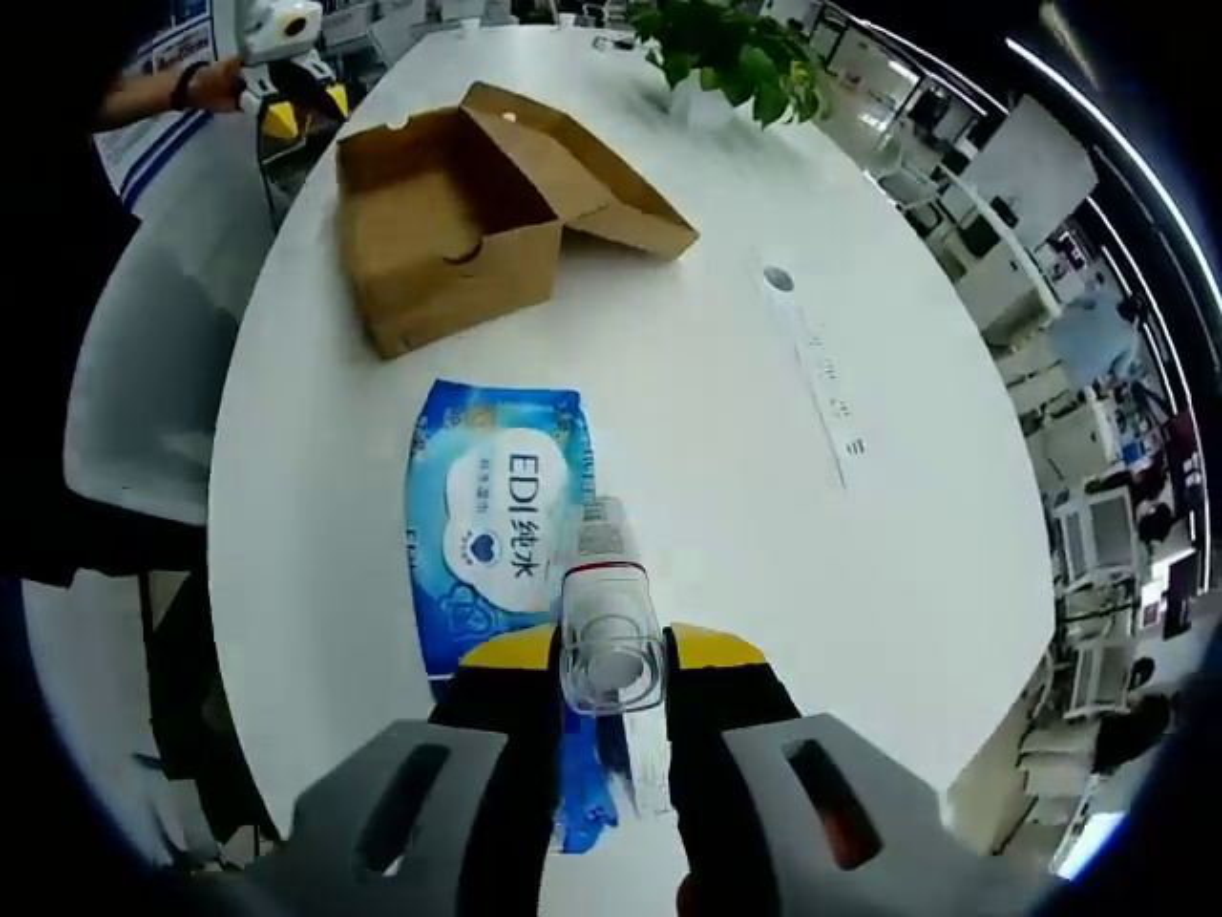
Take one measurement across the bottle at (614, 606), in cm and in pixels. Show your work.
True size ≈ 2.6 cm
Edge pixels: (562, 606), (652, 606)
Apparent size = 652 - 562 = 90 px
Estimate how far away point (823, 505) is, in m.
0.314
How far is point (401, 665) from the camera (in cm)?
21.1
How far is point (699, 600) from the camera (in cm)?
26.7
